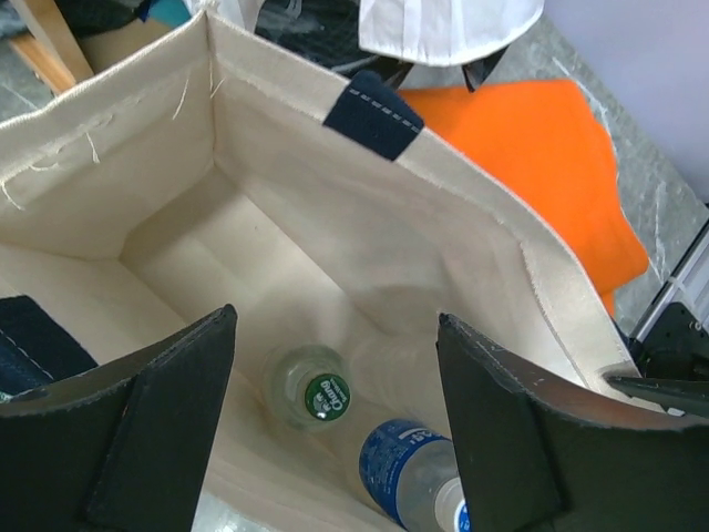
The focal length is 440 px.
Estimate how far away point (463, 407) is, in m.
0.114
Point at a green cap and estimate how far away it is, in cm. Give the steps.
Location: (328, 390)
Endpoints: (327, 374), (327, 420)
Span in pixels = 420 - 374 = 46 px
Actual span ≈ 2.6 cm
Depth = focal length · actual span / span in pixels = 440 · 2.6 / 46 = 24.9 cm
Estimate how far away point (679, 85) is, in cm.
54.2
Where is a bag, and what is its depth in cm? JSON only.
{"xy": [217, 171], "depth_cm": 40.3}
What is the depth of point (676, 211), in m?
0.580
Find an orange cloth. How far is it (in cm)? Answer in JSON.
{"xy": [533, 133], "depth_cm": 49.1}
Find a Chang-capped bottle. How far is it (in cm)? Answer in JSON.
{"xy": [306, 388], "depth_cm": 25.2}
